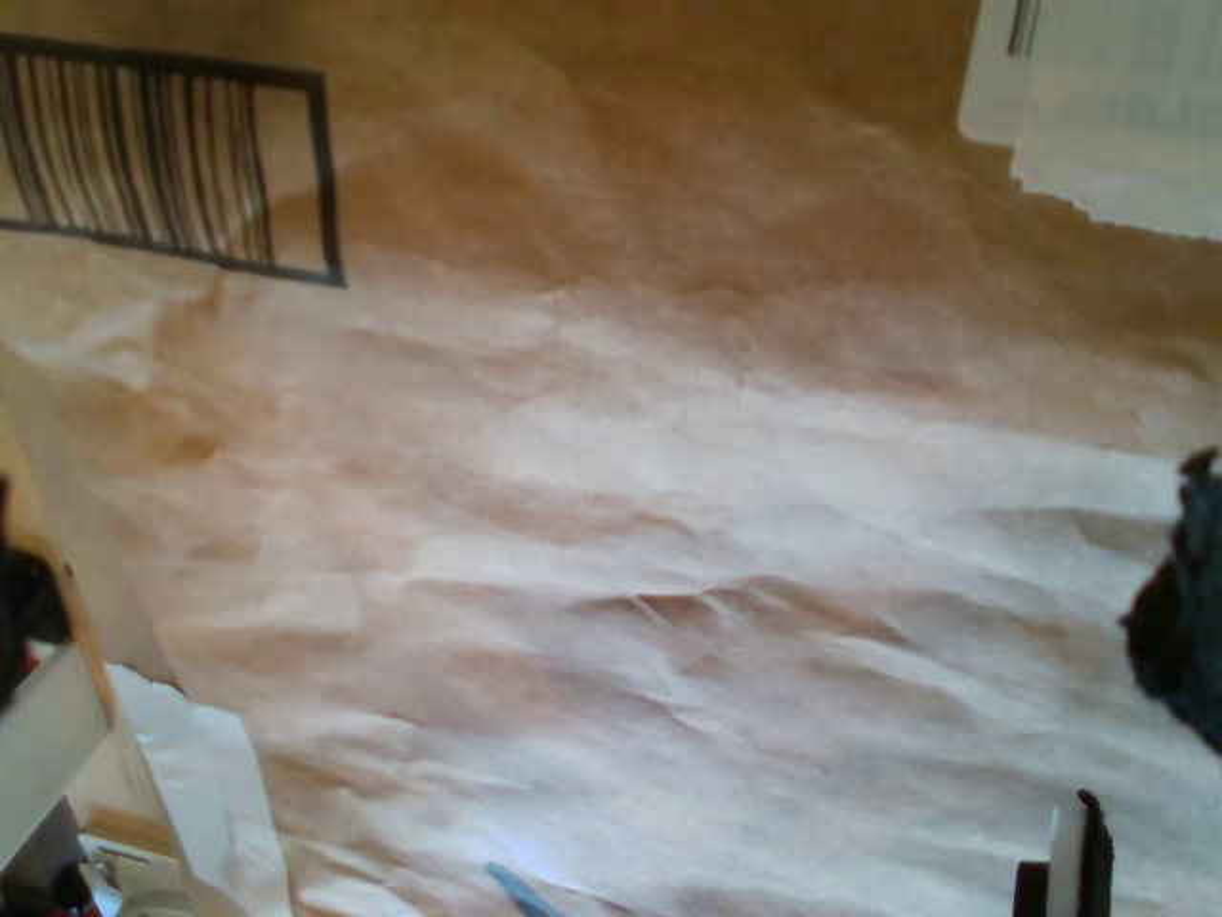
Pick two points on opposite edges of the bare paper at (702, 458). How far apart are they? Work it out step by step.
Physical span ≈ 24.8 cm
Opposite edges: (67, 458), (1179, 458)
Span in the image = 1179 - 67 = 1112 px
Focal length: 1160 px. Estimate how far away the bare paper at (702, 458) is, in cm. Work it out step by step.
Depth = focal length × physical span / span in the image = 1160 × 24.8 / 1112 = 25.9 cm
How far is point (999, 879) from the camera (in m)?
0.302
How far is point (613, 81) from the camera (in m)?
0.176
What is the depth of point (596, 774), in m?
0.325
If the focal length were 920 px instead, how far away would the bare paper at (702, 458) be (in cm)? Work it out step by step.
Depth = focal length × physical span / span in the image = 920 × 24.8 / 1112 = 20.5 cm
